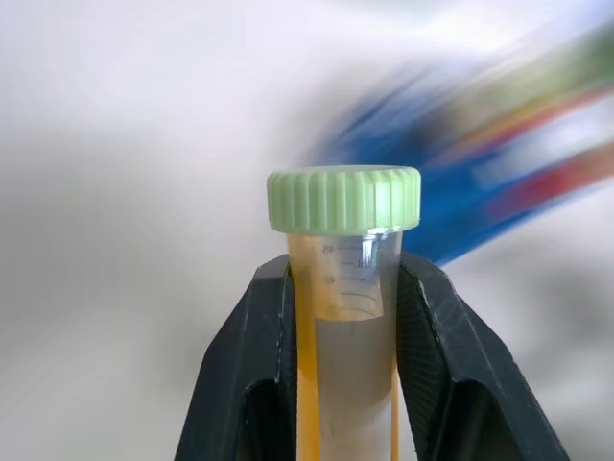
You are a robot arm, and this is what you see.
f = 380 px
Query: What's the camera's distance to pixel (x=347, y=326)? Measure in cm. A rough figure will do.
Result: 8 centimeters.
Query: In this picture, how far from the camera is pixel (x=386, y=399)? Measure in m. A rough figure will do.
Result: 0.09 meters.
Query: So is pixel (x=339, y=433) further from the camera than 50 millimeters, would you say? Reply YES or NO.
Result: YES.
